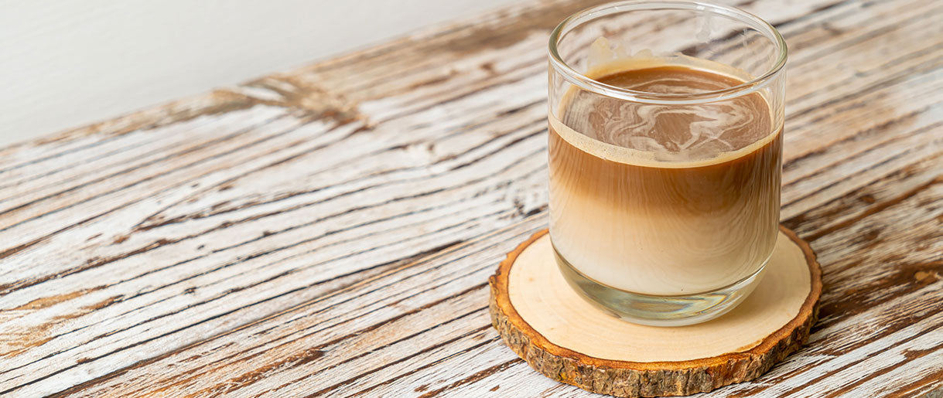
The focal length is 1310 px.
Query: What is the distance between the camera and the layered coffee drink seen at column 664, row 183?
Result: 42.0 cm
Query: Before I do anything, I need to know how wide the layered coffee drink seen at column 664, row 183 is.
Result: 7.5 cm
